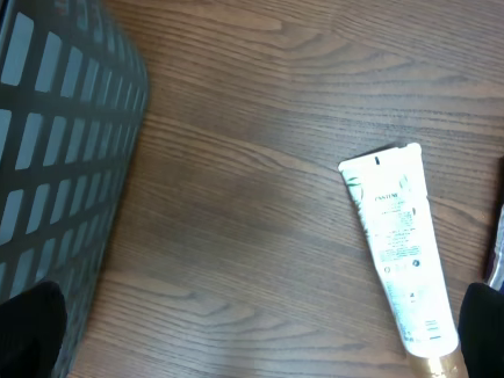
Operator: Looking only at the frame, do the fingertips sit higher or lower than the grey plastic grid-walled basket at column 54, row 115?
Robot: lower
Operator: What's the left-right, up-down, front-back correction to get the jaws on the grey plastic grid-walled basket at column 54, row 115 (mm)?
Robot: left 97 mm / up 16 mm / forward 104 mm
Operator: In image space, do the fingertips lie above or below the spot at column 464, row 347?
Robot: above
